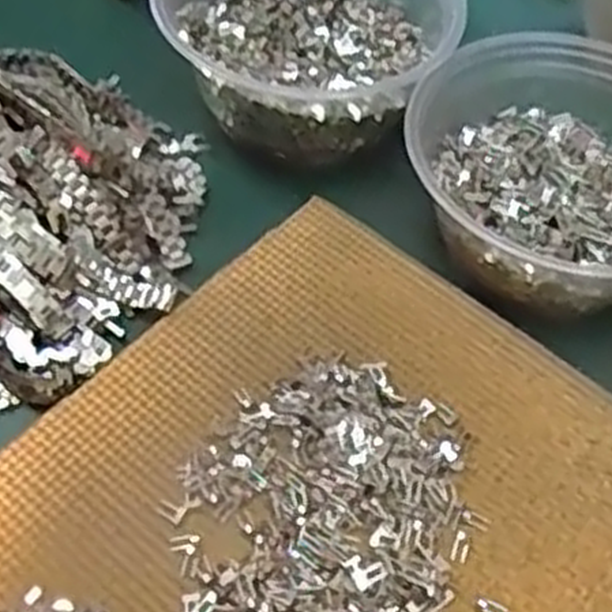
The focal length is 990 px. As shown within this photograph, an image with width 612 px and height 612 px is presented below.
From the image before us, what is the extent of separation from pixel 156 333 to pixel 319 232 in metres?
0.085

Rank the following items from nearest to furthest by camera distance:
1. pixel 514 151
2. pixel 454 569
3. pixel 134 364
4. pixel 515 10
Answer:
pixel 454 569
pixel 134 364
pixel 514 151
pixel 515 10

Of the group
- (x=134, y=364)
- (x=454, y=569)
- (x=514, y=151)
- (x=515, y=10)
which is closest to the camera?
(x=454, y=569)

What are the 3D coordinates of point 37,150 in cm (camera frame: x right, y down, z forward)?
(-10.6, -6.1, 40.0)

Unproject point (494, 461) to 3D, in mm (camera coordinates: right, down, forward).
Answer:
(70, 58, 365)

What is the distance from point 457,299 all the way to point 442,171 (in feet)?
0.181

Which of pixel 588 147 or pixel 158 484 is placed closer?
pixel 158 484

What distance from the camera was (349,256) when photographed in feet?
1.374

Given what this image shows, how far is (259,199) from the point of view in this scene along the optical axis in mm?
467

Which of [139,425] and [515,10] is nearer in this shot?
[139,425]

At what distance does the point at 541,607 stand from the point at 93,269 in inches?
8.41

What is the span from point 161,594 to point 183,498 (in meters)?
0.035

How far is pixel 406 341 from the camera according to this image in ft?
1.297

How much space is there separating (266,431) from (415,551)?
7.0 cm

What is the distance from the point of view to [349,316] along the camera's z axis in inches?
15.79

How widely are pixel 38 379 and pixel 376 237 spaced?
0.499 feet

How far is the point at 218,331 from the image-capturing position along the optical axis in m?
0.395

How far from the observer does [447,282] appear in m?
0.416

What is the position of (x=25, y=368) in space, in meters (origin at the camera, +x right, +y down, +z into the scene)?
(-0.106, 0.024, 0.381)

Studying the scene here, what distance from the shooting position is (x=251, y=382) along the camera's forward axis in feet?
1.241

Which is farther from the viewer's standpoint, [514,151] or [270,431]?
[514,151]

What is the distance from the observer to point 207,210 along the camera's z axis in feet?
1.464

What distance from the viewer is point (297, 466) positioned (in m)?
0.354
